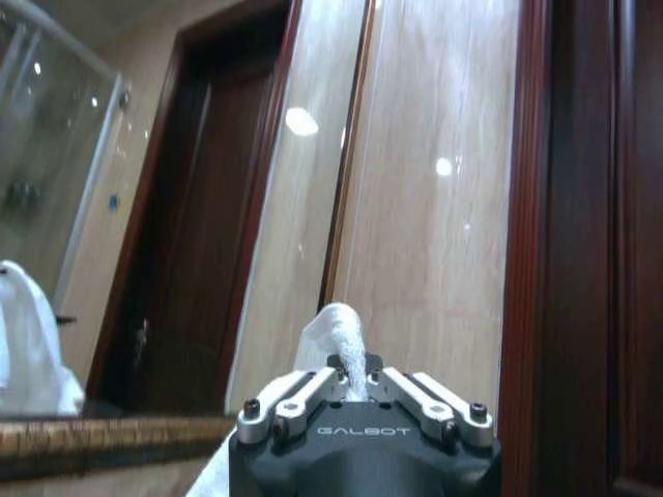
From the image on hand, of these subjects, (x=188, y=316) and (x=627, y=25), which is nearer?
(x=627, y=25)

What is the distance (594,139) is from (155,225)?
1.595 meters

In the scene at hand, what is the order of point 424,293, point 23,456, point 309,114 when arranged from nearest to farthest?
point 23,456, point 424,293, point 309,114

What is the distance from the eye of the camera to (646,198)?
0.736m

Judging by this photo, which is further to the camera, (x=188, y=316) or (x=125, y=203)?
(x=125, y=203)

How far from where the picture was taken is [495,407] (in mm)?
692

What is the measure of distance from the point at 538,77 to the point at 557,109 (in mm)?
127

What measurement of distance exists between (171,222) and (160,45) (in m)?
0.815

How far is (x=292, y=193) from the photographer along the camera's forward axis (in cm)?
112.7

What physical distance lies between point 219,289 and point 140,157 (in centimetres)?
75.2

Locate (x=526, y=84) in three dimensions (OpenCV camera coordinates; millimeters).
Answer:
(460, -304, 802)

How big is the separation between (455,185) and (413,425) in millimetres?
807

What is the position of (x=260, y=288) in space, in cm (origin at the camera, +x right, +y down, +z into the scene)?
(-23.6, 8.3, 107.7)

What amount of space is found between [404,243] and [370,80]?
0.411 meters

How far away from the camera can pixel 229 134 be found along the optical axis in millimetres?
1499

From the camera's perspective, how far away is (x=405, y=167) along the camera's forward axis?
94.4 centimetres

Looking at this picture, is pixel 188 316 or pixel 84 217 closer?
pixel 188 316

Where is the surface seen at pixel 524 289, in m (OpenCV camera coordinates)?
(0.396, 0.056, 0.700)

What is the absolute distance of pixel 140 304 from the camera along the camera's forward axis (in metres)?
1.448

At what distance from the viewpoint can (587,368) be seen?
71.1 cm

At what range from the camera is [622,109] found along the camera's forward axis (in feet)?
2.627

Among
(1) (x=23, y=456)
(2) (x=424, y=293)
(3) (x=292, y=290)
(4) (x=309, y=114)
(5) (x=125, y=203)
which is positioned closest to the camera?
(1) (x=23, y=456)

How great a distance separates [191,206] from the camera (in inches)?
59.43
